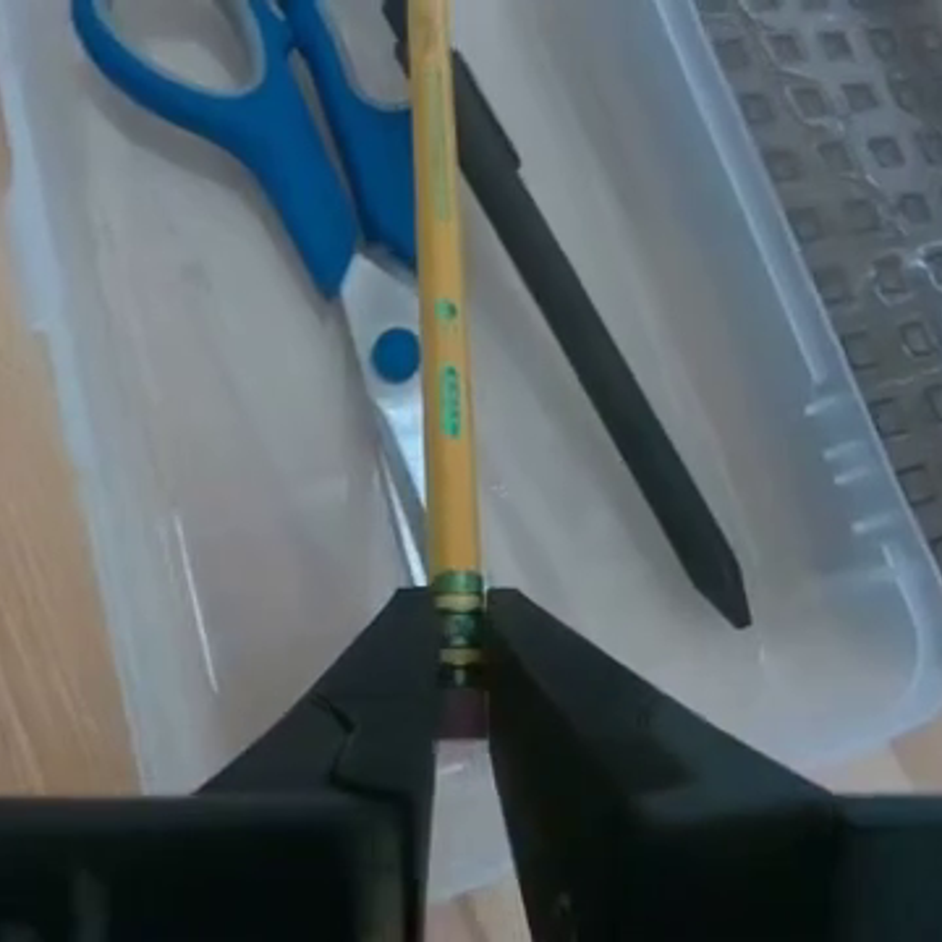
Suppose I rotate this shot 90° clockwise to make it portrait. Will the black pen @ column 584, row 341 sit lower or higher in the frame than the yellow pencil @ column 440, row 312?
lower
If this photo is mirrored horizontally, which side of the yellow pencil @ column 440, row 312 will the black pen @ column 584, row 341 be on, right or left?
left
